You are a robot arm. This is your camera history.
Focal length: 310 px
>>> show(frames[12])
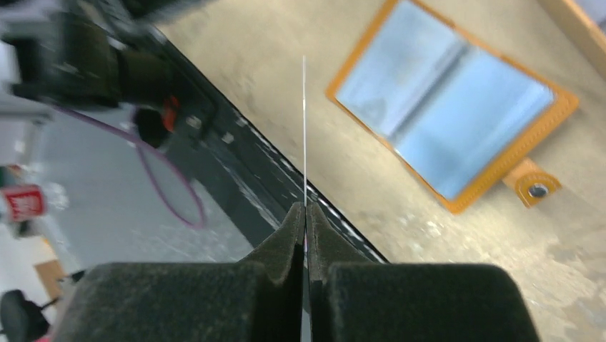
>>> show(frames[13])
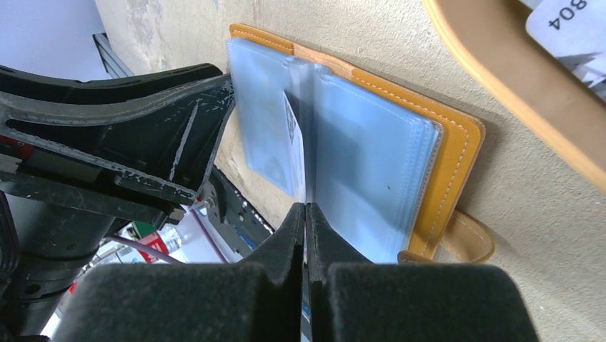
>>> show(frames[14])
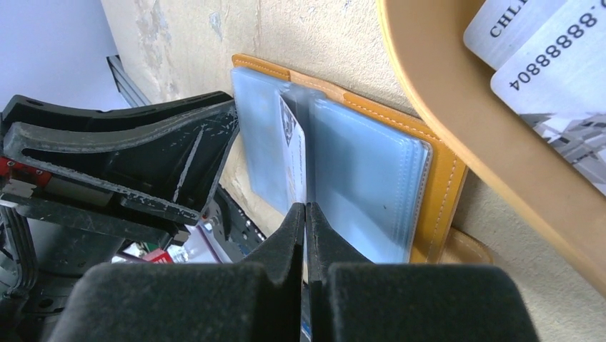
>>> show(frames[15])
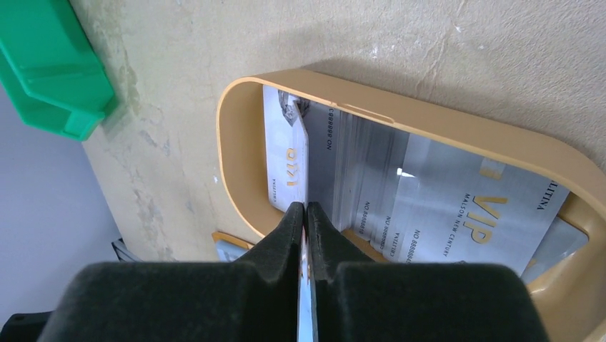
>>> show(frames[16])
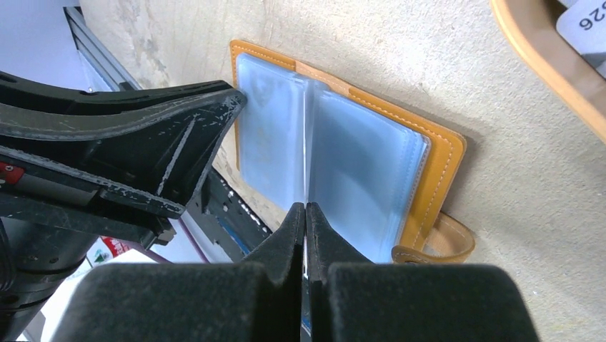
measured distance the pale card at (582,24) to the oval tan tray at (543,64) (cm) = 1.8
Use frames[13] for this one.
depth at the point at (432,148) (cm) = 10.9
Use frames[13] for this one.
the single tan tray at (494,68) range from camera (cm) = 5.8
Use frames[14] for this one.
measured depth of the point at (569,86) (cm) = 6.0
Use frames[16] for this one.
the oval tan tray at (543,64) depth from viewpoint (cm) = 6.1
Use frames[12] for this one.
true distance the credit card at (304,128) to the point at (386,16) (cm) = 12.3
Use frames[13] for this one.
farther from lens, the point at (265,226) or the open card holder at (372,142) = point at (265,226)
